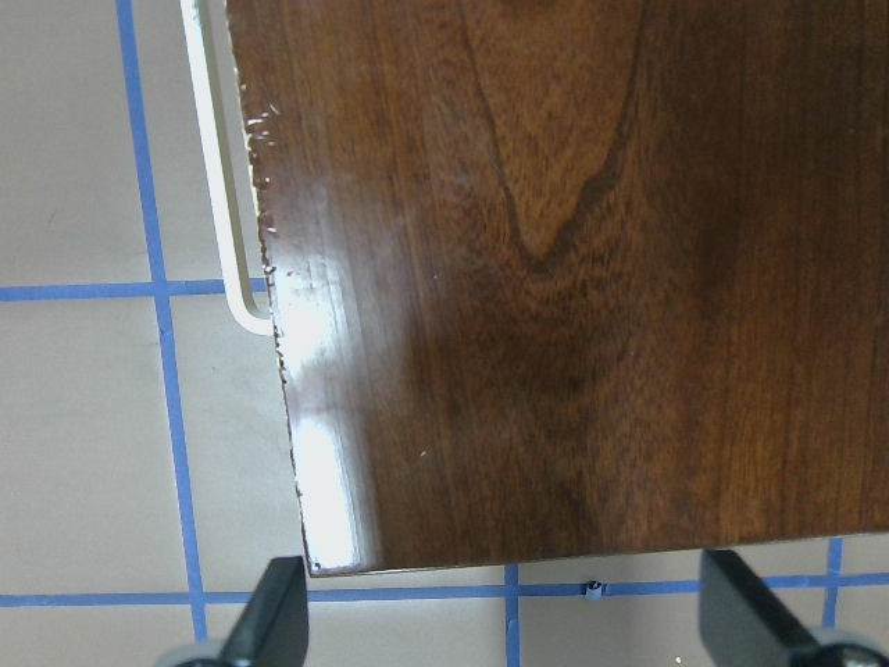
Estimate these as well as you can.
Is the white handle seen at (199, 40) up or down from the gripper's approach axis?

Up.

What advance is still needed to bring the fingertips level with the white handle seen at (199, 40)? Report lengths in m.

0.139 metres.

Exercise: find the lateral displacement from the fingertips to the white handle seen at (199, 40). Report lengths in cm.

Left 12.2 centimetres.

